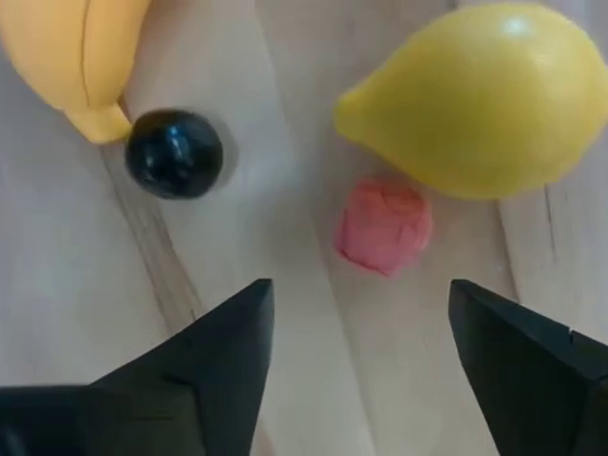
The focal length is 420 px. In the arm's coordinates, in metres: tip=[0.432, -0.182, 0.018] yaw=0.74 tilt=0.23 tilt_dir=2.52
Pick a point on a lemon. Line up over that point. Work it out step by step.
Lemon: at (483, 109)
Where the gripper would land: (371, 278)
Offset right in the image ≈ 0.021 m
Offset up in the image ≈ 0.045 m
Image right, in the arm's axes = (cos(yaw), sin(yaw)) = (cos(0.74), sin(0.74)) = (0.738, 0.674)
Image up, in the arm's axes = (-sin(yaw), cos(yaw)) = (-0.674, 0.738)
Move = offset right · image right + offset up · image up = 0.021 · (0.738, 0.674) + 0.045 · (-0.674, 0.738) = (-0.015, 0.047) m
Target = tip + move = (0.432, -0.182) + (-0.015, 0.047) = (0.417, -0.135) m
Length of the move = √((-0.015)² + 0.047²) = 0.049 m
Lined up to begin with (within 0.02 m)? 0.049 ≥ 0.02, so no
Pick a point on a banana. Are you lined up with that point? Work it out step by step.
Banana: at (70, 38)
Where the gripper would land: (371, 278)
Offset right in the image ≈ -0.071 m
Offset up in the image ≈ 0.063 m
Image right, in the arm's axes = (cos(yaw), sin(yaw)) = (cos(0.74), sin(0.74)) = (0.738, 0.674)
Image up, in the arm's axes = (-sin(yaw), cos(yaw)) = (-0.674, 0.738)
Move = offset right · image right + offset up · image up = -0.071 · (0.738, 0.674) + 0.063 · (-0.674, 0.738) = (-0.095, -0.001) m
Target = tip + move = (0.432, -0.182) + (-0.095, -0.001) = (0.337, -0.183) m
Length of the move = √((-0.095)² + (-0.001)²) = 0.095 m
Lined up (within 0.02 m)? 0.095 ≥ 0.02, so no
